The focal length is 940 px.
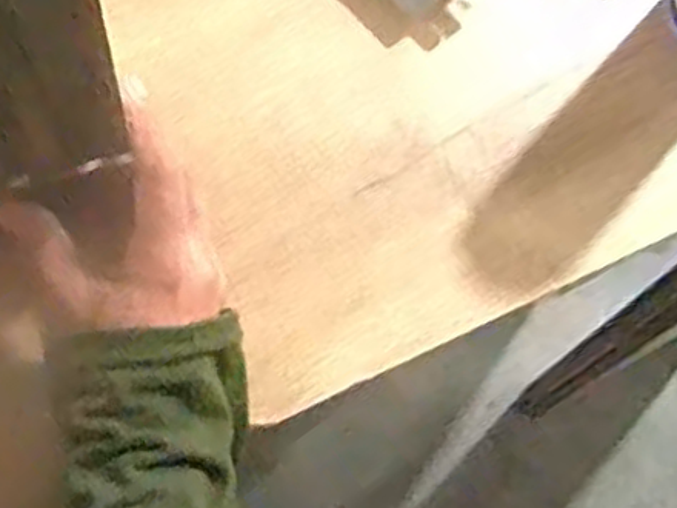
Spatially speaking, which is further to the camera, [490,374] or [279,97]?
[490,374]

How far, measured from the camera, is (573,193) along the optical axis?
1.609 feet

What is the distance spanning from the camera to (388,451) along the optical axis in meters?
1.355

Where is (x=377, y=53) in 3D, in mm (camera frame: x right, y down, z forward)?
(19, -104, 492)

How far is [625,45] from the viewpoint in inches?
20.03

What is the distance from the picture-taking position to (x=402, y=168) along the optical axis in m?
0.483

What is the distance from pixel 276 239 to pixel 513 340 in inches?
36.82

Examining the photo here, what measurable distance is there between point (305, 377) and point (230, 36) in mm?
181

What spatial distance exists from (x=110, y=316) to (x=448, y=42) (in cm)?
23.5

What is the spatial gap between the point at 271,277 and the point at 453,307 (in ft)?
0.289

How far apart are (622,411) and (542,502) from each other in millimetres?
172

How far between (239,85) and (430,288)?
0.460ft

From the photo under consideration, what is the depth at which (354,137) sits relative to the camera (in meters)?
0.484

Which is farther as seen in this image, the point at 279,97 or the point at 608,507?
the point at 608,507

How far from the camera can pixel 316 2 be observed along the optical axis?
493 mm

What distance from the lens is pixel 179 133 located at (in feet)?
1.541

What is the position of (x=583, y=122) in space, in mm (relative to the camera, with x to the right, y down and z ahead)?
(122, -67, 497)

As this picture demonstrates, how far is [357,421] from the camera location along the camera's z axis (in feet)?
4.549

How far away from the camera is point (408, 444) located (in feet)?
4.437

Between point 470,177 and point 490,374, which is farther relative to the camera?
point 490,374

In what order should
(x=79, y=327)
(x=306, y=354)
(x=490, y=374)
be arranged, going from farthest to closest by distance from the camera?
(x=490, y=374)
(x=306, y=354)
(x=79, y=327)

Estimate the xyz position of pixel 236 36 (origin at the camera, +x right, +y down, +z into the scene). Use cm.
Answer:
(-5.4, -11.4, 48.7)

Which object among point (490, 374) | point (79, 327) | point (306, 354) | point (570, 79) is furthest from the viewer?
point (490, 374)
